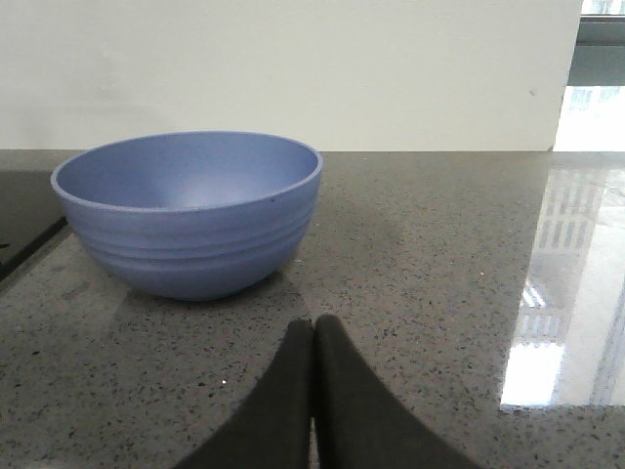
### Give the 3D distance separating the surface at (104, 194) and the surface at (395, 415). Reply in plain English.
My estimate is 278 millimeters.

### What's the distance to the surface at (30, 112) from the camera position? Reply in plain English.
Depth: 547 millimeters.

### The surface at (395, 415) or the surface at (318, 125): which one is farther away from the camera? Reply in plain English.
The surface at (318, 125) is further away.

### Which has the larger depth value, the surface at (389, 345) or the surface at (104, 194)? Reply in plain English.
I'd go with the surface at (104, 194).

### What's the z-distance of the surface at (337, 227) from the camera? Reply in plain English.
It's 372 millimeters away.

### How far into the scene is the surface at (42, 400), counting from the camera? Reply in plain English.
Depth: 208 millimeters.

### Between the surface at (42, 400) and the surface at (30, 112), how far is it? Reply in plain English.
445 millimeters or so.

